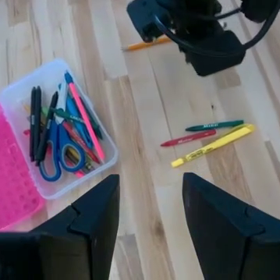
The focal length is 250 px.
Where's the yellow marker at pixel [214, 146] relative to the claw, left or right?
right

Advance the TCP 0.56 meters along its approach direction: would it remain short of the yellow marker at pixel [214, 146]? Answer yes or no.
no

